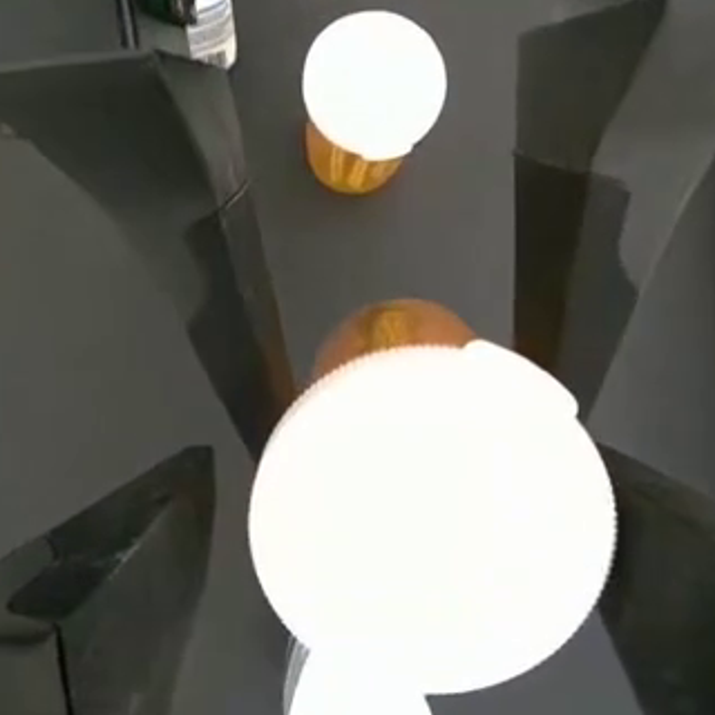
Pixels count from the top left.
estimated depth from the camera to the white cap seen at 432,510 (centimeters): 9
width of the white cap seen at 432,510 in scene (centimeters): 5
